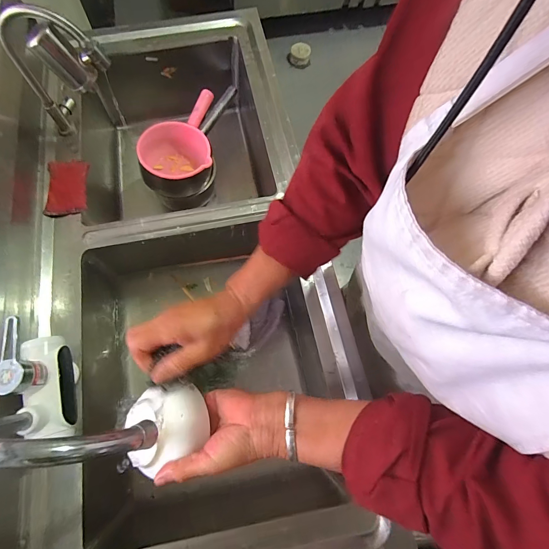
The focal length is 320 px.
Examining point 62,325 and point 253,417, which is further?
point 62,325

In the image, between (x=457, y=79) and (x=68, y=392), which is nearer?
(x=457, y=79)

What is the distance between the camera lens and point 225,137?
3.421 feet

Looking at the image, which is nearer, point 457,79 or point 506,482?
point 457,79

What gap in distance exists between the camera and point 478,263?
6.77 inches

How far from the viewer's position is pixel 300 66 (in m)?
1.75

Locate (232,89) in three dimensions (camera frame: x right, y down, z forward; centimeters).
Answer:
(-12.7, -52.8, 87.4)

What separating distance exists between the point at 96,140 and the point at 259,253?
91.0cm

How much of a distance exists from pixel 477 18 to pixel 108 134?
42.37 inches

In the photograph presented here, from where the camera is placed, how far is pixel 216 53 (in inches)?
33.09

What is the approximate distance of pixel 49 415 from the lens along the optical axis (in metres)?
0.43

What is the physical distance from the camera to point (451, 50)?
0.20m

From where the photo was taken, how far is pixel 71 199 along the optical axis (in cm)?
60.6

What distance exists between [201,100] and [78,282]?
0.54 m

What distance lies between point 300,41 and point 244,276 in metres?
1.91

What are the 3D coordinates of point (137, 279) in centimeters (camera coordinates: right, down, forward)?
(-37.0, 0.8, 81.7)

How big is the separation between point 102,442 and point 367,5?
7.379 feet

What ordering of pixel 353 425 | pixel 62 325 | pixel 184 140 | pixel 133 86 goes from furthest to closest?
1. pixel 133 86
2. pixel 184 140
3. pixel 62 325
4. pixel 353 425

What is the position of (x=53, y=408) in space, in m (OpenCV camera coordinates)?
(-0.316, 0.186, 0.432)

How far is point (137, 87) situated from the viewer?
3.041 feet

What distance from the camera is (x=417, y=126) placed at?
0.23 m

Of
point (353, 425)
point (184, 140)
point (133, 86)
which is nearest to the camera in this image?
point (353, 425)

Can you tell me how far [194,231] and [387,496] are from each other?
0.50 m
